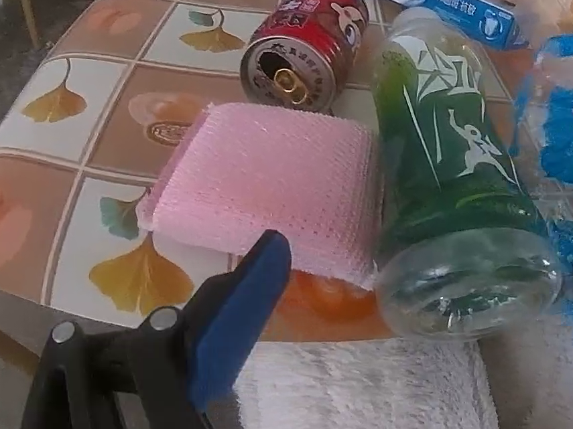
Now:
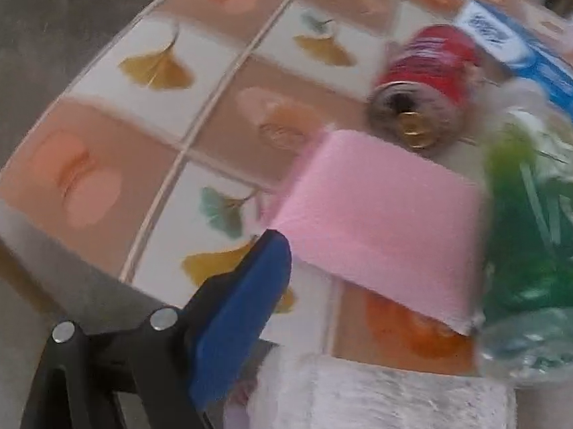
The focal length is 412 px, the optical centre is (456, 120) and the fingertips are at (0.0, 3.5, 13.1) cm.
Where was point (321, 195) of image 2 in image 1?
[196, 174]
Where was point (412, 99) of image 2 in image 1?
[280, 55]
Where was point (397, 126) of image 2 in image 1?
[276, 88]
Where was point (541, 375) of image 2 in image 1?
[470, 321]
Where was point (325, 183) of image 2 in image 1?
[199, 161]
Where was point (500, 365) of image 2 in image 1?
[407, 314]
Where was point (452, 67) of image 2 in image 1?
[314, 12]
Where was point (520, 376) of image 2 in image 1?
[450, 327]
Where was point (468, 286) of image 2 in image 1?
[364, 234]
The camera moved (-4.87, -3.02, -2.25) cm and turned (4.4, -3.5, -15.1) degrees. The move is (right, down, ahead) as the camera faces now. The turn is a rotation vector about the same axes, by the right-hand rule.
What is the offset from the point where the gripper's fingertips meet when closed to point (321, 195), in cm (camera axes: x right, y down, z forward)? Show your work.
In image 1: (196, 174)
Lens distortion: too large to triangulate
Depth ≈ 18.8 cm
Right of the camera ≈ -6.5 cm
Down from the camera ≈ 3.6 cm
Offset = (right, down, depth) - fingertips = (-6.5, 3.6, 18.8) - (0.0, 3.5, 13.1) = (-6.5, 0.1, 5.7) cm
Would closing now pinch that exact spot? no
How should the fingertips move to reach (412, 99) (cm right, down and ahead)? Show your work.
In image 1: (280, 55)
Lens distortion: too large to triangulate
Depth ≈ 24.3 cm
Right of the camera = (x - centre x) * depth / focal length = (412 - 456) * 24.3 / 412 = -2.6 cm
Down from the camera = (y - centre y) * depth / focal length = (99 - 120) * 24.3 / 412 = -1.2 cm
Offset = (right, down, depth) - fingertips = (-2.6, -1.2, 24.3) - (0.0, 3.5, 13.1) = (-2.6, -4.7, 11.2) cm
Would closing now pinch that exact spot? no
